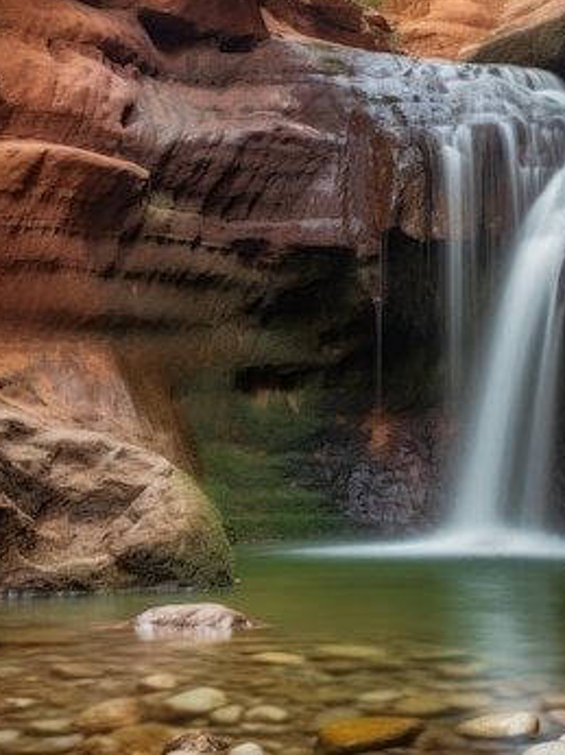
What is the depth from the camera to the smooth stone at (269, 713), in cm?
343.9
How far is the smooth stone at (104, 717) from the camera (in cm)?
333.8
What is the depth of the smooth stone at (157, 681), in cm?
381.6
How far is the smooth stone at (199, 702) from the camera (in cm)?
353.3
